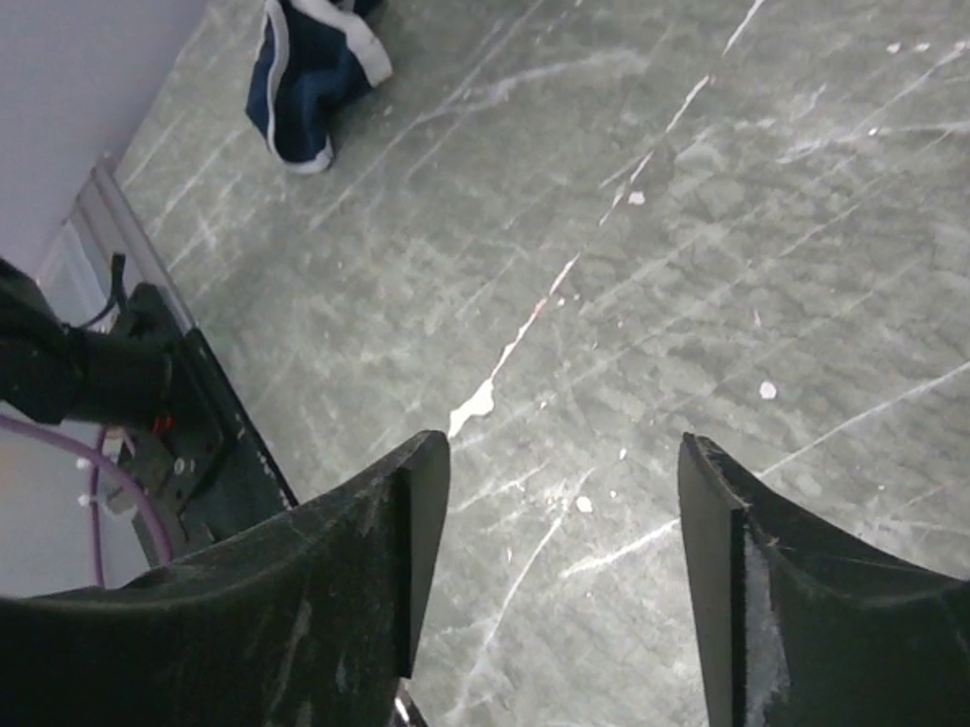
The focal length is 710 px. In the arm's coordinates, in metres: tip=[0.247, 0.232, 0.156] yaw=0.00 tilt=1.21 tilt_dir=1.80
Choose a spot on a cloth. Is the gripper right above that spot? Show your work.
Cloth: at (321, 62)
Going straight down, the gripper lands at: (782, 498)
Gap right in the image ≈ -0.264 m
Gap up in the image ≈ 0.284 m
Image right, in the arm's axes = (cos(yaw), sin(yaw)) = (cos(0.00), sin(0.00)) = (1.000, 0.000)
Image up, in the arm's axes = (-sin(yaw), cos(yaw)) = (0.000, 1.000)
Move = gap right · image right + gap up · image up = -0.264 · (1.000, 0.000) + 0.284 · (0.000, 1.000) = (-0.264, 0.284) m
Goal = tip + move = (0.247, 0.232) + (-0.264, 0.284) = (-0.017, 0.516) m
Length of the move = √((-0.264)² + 0.284²) = 0.388 m
Lined up (within 0.02 m)? 0.388 ≥ 0.02, so no
